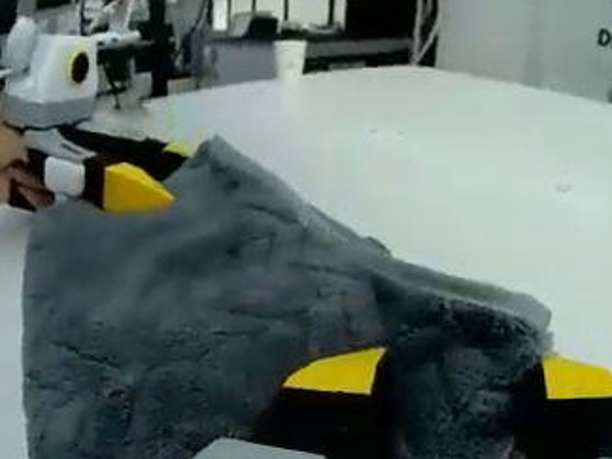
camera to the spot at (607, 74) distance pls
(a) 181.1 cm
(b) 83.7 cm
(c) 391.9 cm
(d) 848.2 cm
a
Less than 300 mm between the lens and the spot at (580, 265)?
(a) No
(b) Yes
b
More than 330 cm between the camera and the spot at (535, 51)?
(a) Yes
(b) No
b
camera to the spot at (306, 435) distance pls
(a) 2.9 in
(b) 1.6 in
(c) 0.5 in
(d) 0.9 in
a
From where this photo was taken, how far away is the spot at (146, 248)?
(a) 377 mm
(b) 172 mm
b
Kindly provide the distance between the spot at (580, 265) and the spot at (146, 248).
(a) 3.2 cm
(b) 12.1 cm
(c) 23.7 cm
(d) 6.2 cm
c
